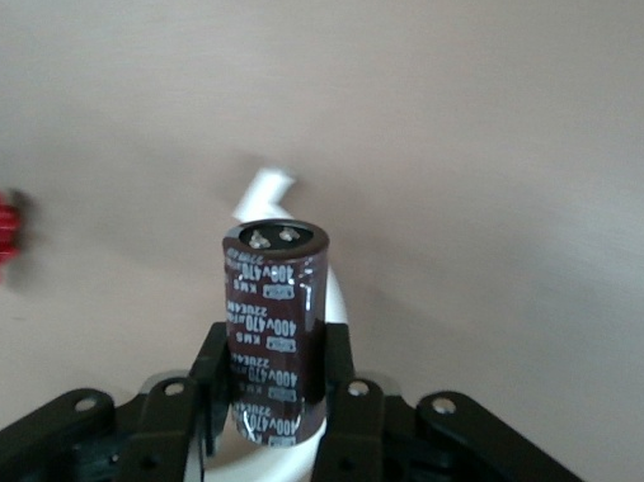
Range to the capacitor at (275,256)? 5.1 inches
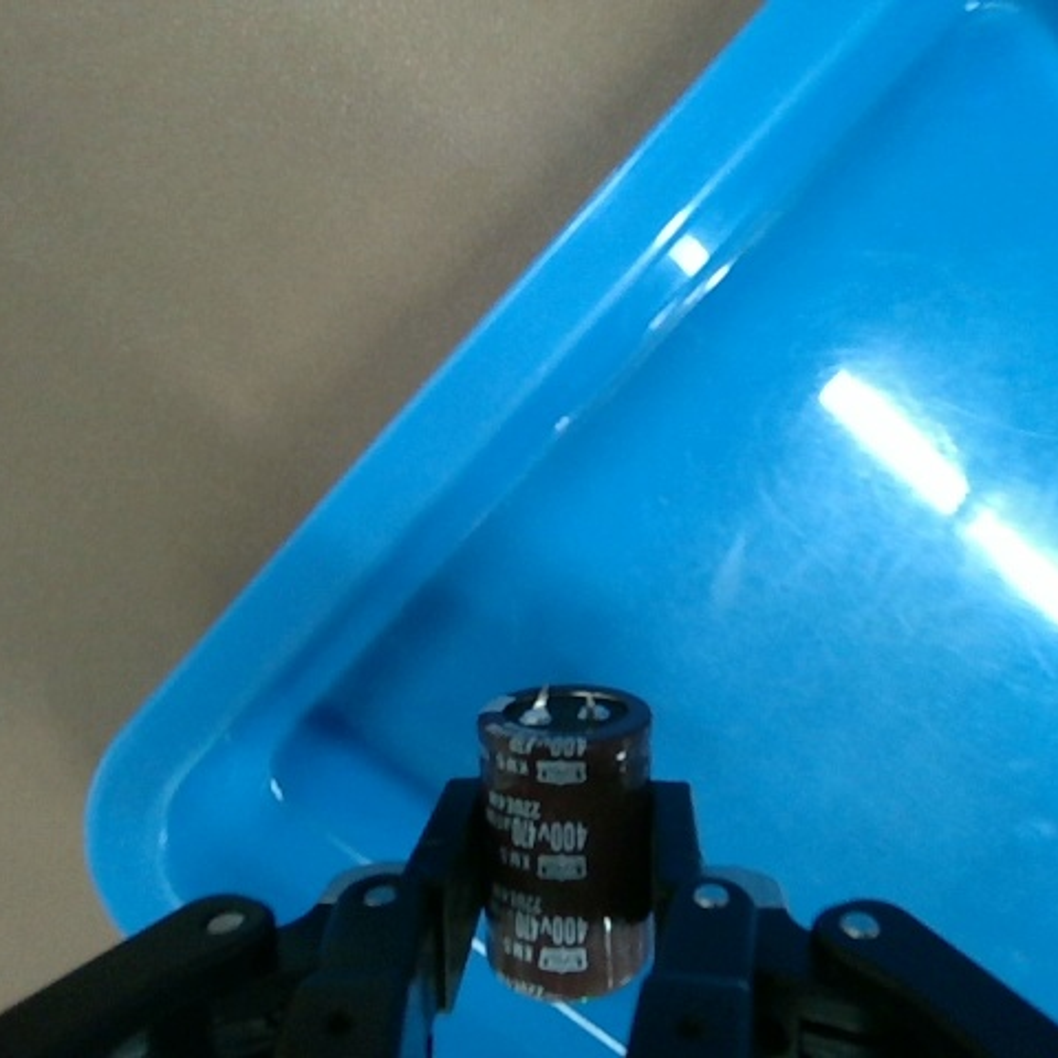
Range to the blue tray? 6.6 inches
